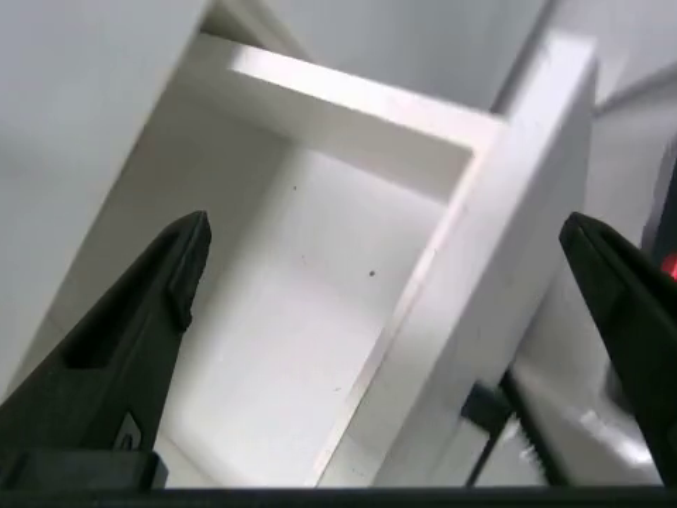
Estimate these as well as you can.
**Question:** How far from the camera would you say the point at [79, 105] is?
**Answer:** 21.9 cm

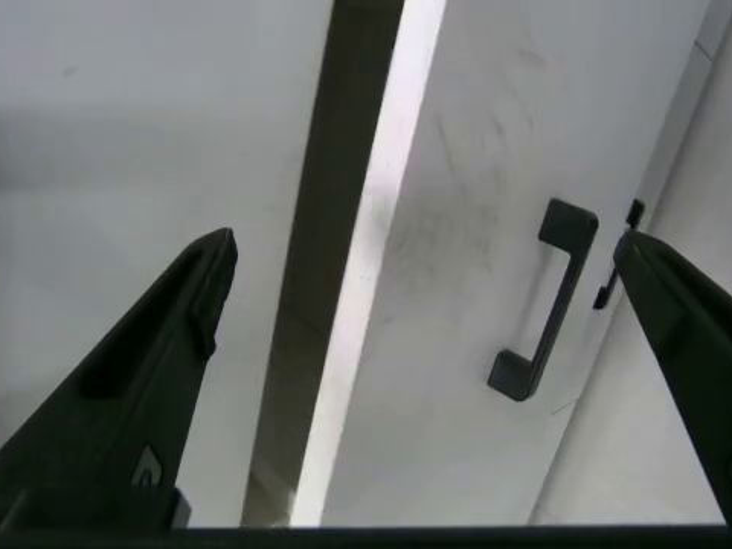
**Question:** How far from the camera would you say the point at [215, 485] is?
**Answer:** 22.1 cm

